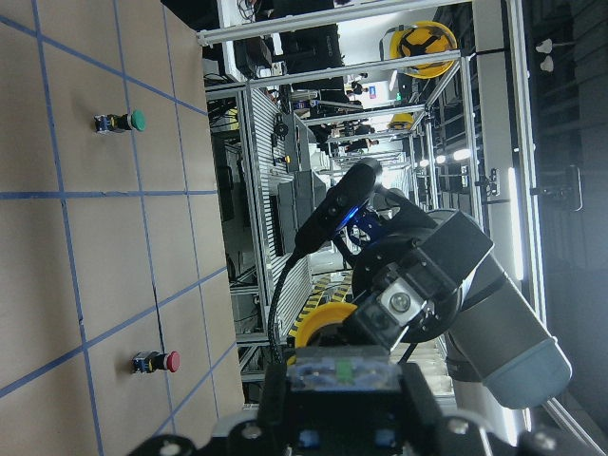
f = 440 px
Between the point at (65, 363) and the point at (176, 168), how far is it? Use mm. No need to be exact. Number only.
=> 545
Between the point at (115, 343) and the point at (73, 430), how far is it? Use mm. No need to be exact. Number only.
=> 154
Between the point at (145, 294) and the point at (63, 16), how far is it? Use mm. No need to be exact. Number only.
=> 500
